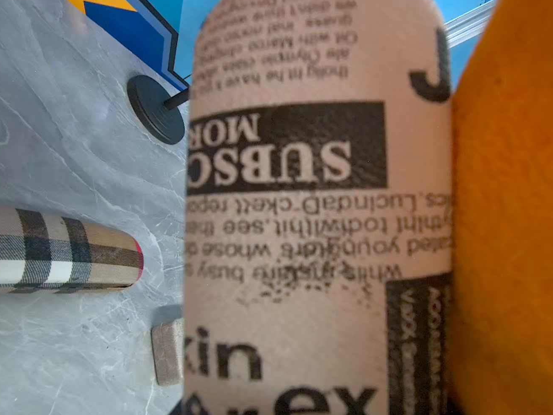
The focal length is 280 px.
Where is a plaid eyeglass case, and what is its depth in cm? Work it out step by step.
Location: (30, 250)
Opposite edges: (29, 292), (34, 211)
Apparent span = √((34 − 29)² + (292 − 211)²) = 81 px
Actual span ≈ 6.2 cm
Depth = focal length × actual span ÷ apparent span = 280 × 6.2 ÷ 81 = 21.4 cm
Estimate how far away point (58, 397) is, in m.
0.233
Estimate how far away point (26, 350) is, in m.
0.224
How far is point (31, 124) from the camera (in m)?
0.290
